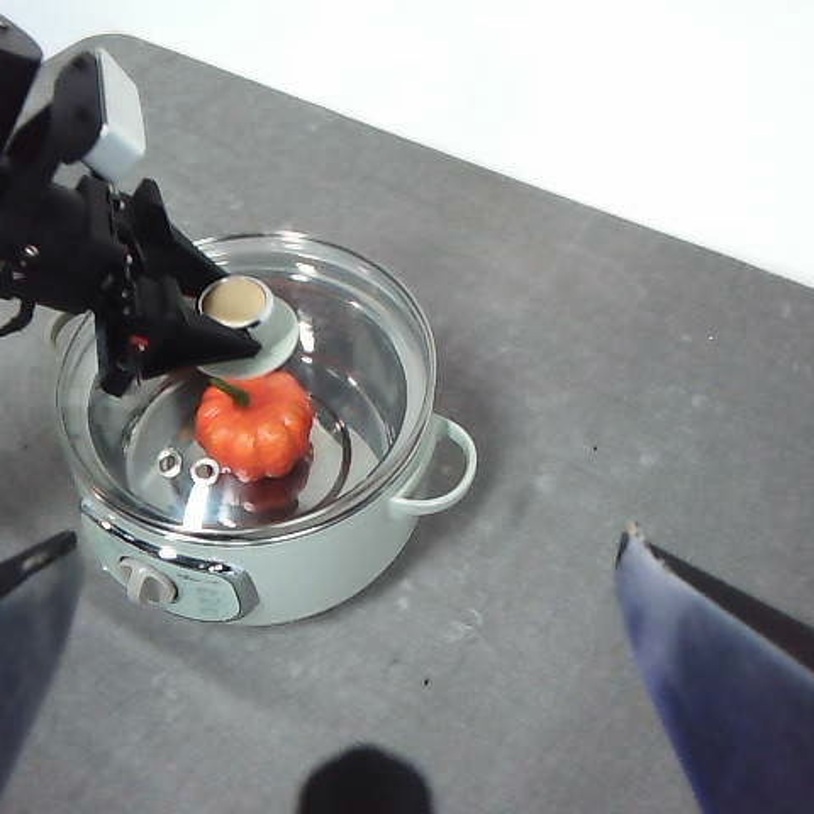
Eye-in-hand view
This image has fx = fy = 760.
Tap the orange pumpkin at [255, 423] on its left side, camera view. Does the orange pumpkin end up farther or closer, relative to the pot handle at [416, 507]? closer
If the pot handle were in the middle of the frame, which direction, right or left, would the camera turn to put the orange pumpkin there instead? left
